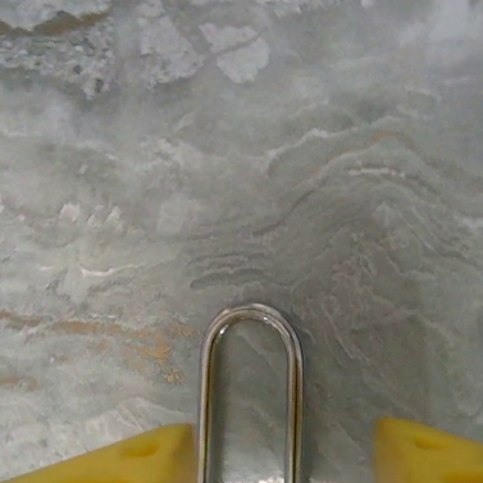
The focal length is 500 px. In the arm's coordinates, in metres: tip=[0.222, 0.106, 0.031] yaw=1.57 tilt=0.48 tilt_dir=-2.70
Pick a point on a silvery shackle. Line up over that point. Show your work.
Silvery shackle: at (250, 314)
Spot straight below the gripper: (305, 412)
Offset right in the picture ≈ -0.012 m
Offset up in the picture ≈ 0.022 m
Picture right, in the arm's axes = (cos(yaw), sin(yaw)) = (cos(1.57), sin(1.57)) = (0.001, 1.000)
Picture up, in the arm's axes = (-sin(yaw), cos(yaw)) = (-1.000, 0.001)
Move = offset right * picture right + offset up * picture up = -0.012 * (0.001, 1.000) + 0.022 * (-1.000, 0.001) = (-0.022, -0.012) m
Target = tip + move = (0.222, 0.106) + (-0.022, -0.012) = (0.200, 0.094) m
Distance to move = sqrt((-0.022)^2 + (-0.012)^2) = 0.025 m
Lined up already (within 0.02 m)? 0.025 >= 0.02, so no
